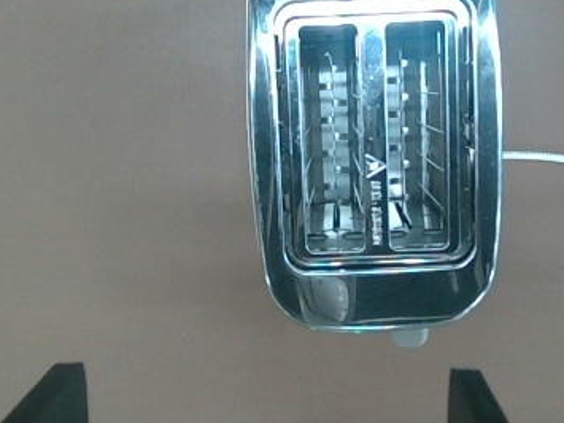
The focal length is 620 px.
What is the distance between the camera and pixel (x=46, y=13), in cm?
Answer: approx. 54.9 cm
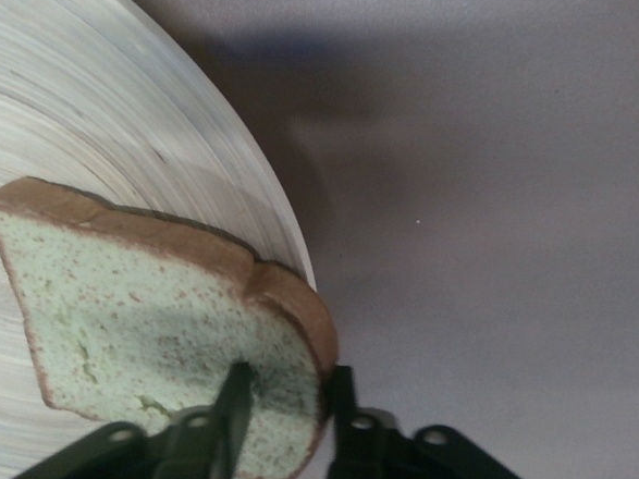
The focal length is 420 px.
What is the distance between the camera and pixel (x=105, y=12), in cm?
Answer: approx. 11.4 cm
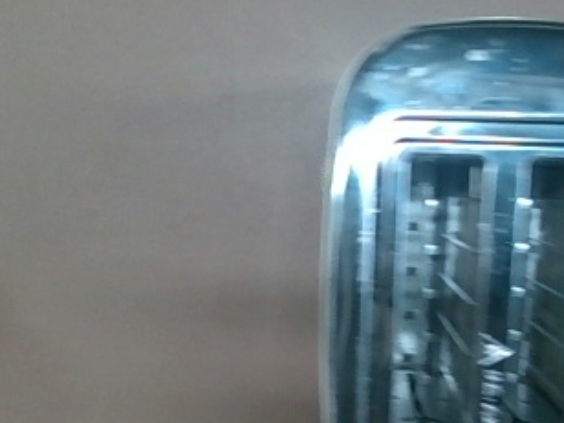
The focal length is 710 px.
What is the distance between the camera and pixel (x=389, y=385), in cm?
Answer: approx. 31.6 cm
